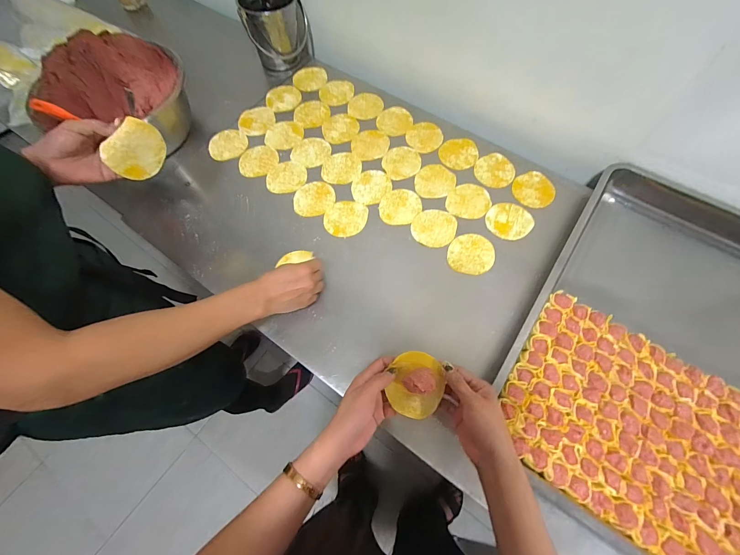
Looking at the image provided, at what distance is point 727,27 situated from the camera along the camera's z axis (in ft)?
1.483

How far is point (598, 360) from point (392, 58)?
78.4 centimetres

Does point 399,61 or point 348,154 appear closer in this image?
point 348,154

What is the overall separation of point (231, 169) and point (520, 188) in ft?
1.973

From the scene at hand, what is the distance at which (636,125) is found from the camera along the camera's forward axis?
1.891 feet

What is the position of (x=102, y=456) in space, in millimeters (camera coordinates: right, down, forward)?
(-956, 640, 1130)

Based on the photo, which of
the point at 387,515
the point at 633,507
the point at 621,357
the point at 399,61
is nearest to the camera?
the point at 633,507

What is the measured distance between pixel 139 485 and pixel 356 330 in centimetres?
119.3

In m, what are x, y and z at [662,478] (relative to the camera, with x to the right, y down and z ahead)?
(0.387, 0.266, 0.420)

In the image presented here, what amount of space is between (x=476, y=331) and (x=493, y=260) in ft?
0.450

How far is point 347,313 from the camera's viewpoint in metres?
0.558

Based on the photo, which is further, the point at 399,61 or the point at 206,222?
the point at 399,61

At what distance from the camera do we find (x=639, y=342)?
48.7cm

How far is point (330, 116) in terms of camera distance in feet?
2.402

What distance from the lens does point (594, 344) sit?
489 mm

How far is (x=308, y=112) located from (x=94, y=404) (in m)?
0.678

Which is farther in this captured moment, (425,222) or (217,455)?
(217,455)

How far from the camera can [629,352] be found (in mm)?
485

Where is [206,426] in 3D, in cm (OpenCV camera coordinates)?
(-62.3, 56.9, 120.4)

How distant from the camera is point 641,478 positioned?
1.382ft

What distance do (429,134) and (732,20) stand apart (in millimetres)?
459

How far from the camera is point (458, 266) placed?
1.891ft

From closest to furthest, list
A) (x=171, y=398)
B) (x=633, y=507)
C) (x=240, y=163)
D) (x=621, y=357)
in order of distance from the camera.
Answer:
(x=633, y=507)
(x=621, y=357)
(x=171, y=398)
(x=240, y=163)
